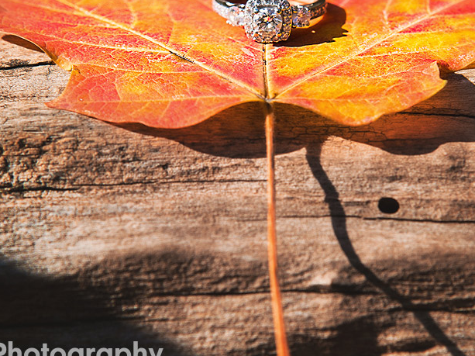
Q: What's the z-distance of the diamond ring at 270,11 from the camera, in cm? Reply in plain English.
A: The diamond ring at 270,11 is at a depth of 12.5 cm.
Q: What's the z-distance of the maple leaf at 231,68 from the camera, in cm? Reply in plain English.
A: The maple leaf at 231,68 is at a depth of 11.8 cm.
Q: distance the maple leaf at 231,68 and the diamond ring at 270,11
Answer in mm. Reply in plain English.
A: The distance from the maple leaf at 231,68 to the diamond ring at 270,11 is 15 mm.
